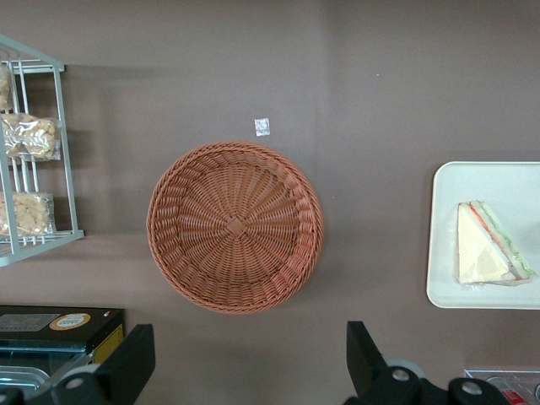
left shift needed to align gripper with the basket at pixel (235, 227)? Write 1 for yes and 0 for no.

1

how far ahead of the gripper tips is the basket at pixel (235, 227) along its axis

16.5 inches

